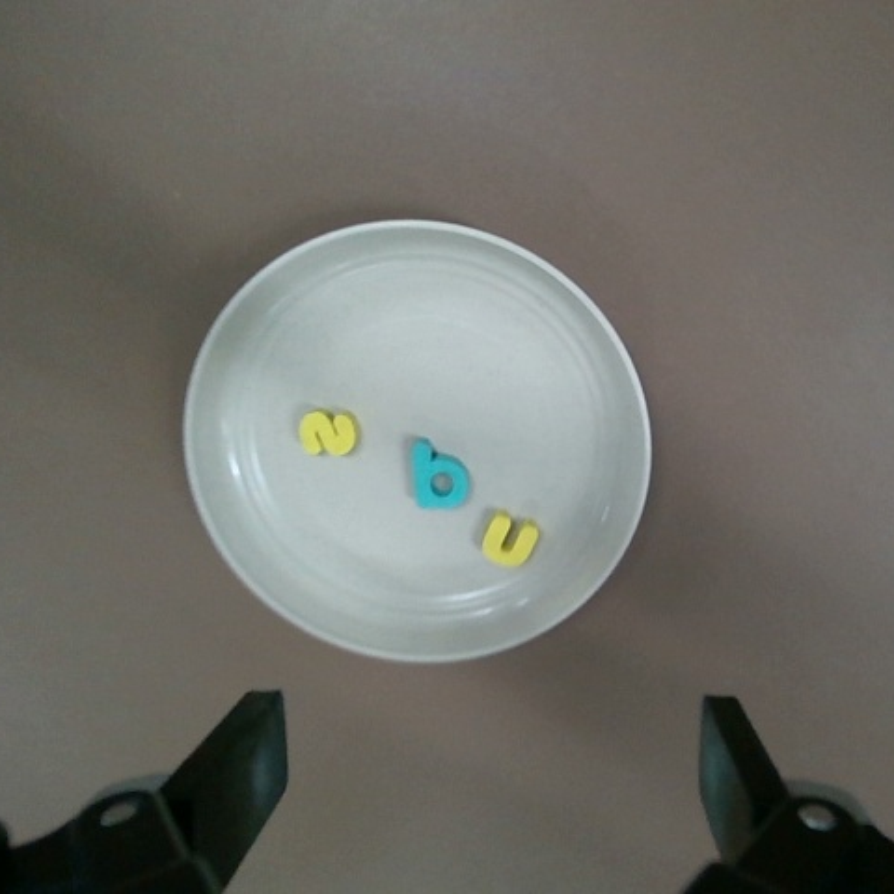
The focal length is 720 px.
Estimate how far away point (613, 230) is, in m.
0.31
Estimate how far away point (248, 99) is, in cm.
28.5
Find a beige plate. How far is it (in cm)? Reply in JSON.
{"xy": [505, 326], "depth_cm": 31.0}
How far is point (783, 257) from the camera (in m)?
0.31
